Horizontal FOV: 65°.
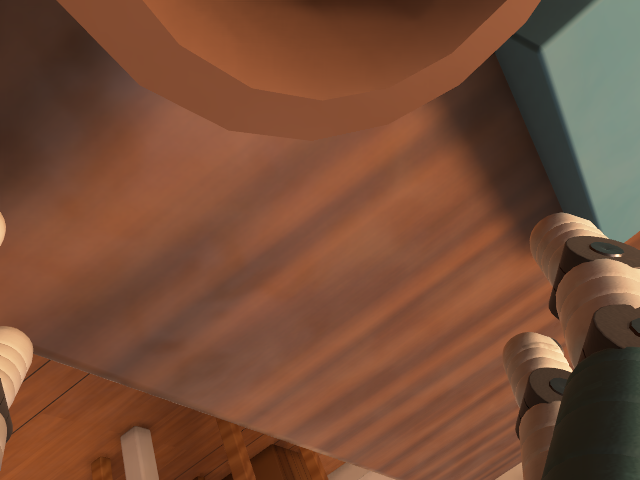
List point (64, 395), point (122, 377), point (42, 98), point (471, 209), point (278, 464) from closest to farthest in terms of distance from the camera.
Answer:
point (42, 98), point (122, 377), point (471, 209), point (64, 395), point (278, 464)

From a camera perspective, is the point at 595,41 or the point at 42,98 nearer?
the point at 42,98

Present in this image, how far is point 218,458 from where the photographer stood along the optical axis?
1.945 m

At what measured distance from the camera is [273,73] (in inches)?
2.70

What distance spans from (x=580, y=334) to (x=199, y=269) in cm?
14.9

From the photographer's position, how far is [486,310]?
0.327m

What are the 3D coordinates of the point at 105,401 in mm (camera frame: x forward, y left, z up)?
(1447, 619, -466)

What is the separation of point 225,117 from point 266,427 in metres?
0.278

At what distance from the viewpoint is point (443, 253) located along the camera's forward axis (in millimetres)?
264

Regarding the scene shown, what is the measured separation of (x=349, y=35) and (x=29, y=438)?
5.519ft

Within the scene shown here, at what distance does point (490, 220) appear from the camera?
262mm

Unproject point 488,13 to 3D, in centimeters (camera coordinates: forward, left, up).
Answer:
(7.3, -2.5, 3.3)

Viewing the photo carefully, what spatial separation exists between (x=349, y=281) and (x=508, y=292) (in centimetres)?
13.1

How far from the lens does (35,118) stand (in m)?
0.140

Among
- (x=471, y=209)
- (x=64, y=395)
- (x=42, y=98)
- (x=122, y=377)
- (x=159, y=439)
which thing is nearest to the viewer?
(x=42, y=98)

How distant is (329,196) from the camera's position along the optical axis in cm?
20.5

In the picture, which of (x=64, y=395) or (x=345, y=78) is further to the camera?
(x=64, y=395)

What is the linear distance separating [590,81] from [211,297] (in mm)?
167

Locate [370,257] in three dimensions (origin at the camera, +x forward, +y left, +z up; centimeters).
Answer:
(24.2, -2.4, -0.8)

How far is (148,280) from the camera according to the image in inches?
7.69

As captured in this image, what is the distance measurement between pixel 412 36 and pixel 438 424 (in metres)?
0.412

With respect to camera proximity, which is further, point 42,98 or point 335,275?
point 335,275

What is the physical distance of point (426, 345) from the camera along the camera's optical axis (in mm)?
325
